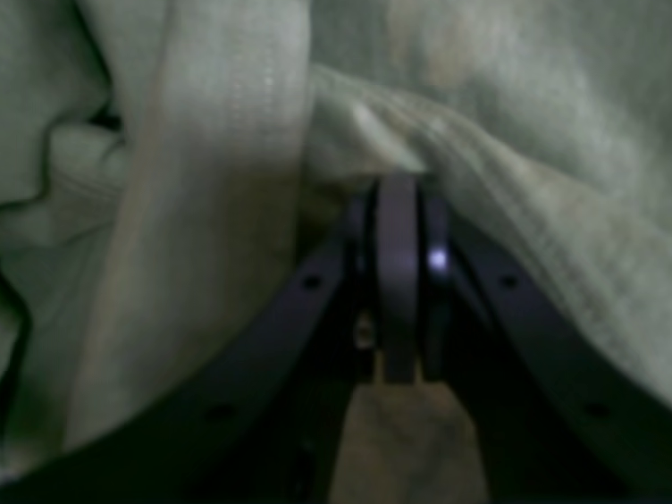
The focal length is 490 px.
Question: distance between the surface at x=506, y=15 and the surface at x=630, y=20? Measure in centimetres. Leave out the unit.
Answer: 3.9

Question: distance between the surface at x=521, y=121 and the surface at x=548, y=480? Measure in centimetres. Leave out the unit.
Answer: 8.0

Question: distance between the surface at x=618, y=234 and the surface at x=18, y=154? Measure in centimetres. Leave out the unit.
Answer: 14.2

Question: Tell me the distance from the viewpoint to the surface at x=105, y=16. Measure in centimetres. Leave out the unit.
Answer: 12.7

Question: What's the camera depth reading for the surface at x=506, y=15? Measure in centimetres. Leave out the unit.
Answer: 11.7

Question: Camera-to-surface at x=521, y=121 range? Measure in centimetres. Leave out the unit.
Answer: 11.0

